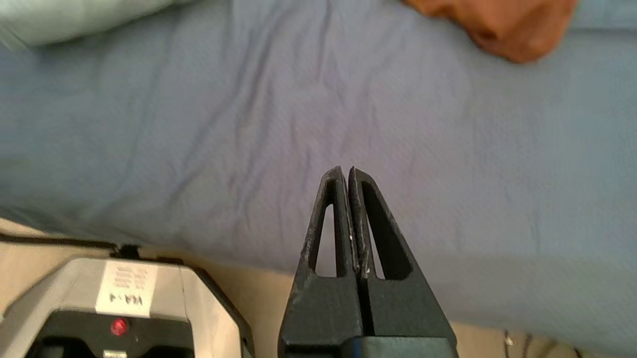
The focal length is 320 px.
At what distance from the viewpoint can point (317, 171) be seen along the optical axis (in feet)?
0.984

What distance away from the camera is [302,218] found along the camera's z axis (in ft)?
0.971

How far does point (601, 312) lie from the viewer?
0.269 meters

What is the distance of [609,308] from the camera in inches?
10.56
